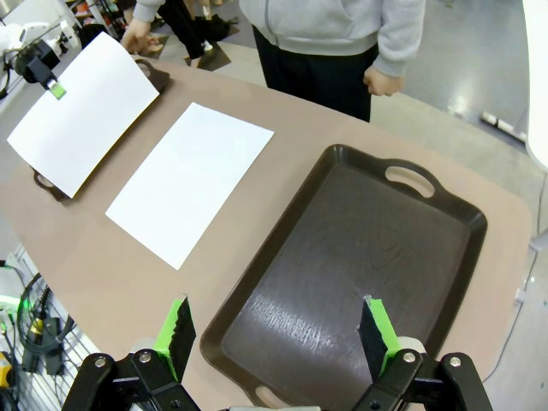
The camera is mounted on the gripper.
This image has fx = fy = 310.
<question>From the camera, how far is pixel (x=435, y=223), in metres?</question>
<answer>It's 0.428 m away.</answer>
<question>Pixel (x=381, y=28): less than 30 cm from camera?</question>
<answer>Nope.</answer>
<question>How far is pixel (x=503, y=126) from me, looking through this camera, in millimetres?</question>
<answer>Roughly 1445 mm.</answer>
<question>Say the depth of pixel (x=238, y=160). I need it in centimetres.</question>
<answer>Close to 53.9 cm.</answer>
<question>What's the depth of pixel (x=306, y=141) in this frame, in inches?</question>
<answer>I'd say 21.0 in.</answer>
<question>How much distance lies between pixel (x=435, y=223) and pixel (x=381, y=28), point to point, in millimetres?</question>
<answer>~407 mm</answer>
